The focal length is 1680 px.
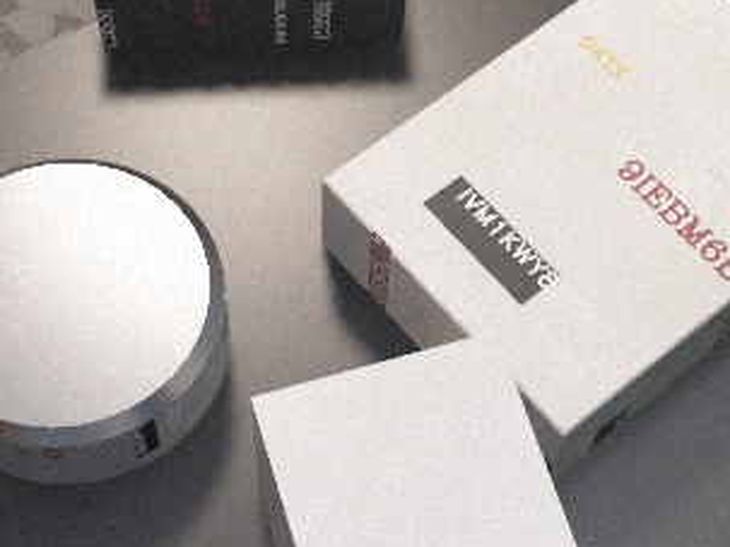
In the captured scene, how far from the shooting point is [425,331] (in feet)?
1.512

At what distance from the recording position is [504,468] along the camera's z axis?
0.392m

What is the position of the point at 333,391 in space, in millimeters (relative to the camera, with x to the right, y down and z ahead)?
(-7, 28, 400)

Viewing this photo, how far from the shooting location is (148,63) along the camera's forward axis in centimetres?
51.5

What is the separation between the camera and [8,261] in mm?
443

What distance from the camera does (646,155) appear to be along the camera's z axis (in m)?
0.462

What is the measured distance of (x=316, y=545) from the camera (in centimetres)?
38.2

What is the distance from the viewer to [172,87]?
20.12 inches

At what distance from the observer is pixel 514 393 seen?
1.315ft

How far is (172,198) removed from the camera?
454 millimetres
